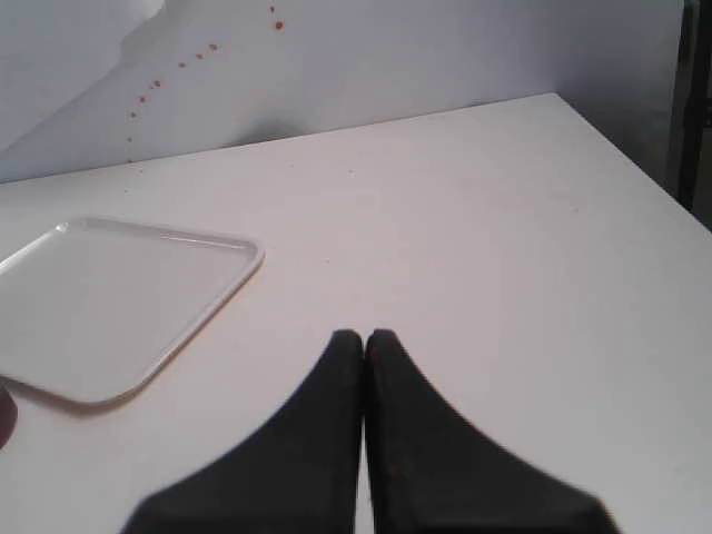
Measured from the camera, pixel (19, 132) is 70.4cm away.
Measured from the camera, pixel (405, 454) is 6.9cm away.
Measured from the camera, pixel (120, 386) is 38.0cm away.
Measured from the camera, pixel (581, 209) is 47.8cm away.
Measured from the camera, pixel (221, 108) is 70.1cm away.
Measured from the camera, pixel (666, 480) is 27.0cm away.
